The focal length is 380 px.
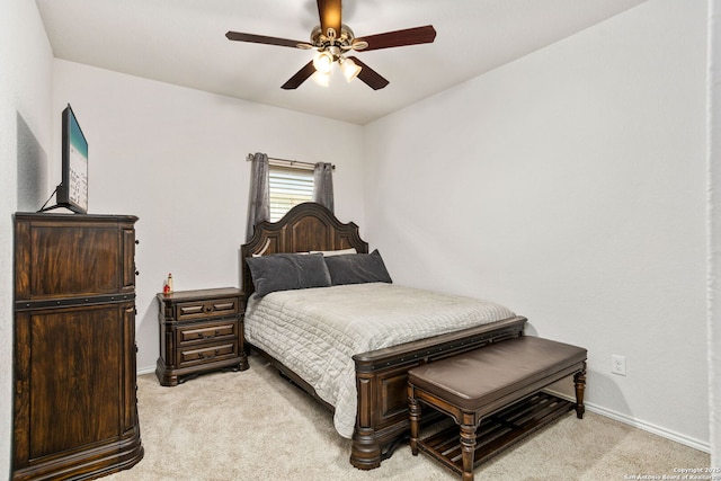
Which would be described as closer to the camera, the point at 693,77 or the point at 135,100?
the point at 693,77

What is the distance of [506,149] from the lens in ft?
10.7

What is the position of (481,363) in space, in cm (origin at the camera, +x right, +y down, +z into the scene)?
(74, 75, 231)

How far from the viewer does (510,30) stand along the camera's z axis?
2.76 m

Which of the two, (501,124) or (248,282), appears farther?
(248,282)

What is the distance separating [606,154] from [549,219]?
587 mm

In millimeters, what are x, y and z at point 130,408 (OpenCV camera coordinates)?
(-1296, 944, 2139)

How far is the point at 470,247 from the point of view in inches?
141

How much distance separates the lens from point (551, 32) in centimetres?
277

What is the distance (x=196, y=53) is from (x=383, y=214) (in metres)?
2.57

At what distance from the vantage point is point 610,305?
2617 mm

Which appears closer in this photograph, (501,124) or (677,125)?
(677,125)

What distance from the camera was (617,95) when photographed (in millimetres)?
2572

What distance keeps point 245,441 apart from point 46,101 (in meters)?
2.91

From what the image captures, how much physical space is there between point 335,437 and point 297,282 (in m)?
1.63

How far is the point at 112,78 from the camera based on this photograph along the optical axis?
3.39 metres

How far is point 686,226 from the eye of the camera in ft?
7.48

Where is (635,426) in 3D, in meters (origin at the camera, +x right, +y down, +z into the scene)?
(1.80, 1.21, 2.48)

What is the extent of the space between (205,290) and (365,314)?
1985 mm

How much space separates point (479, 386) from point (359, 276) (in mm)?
2309

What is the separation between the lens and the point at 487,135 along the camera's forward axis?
3422mm
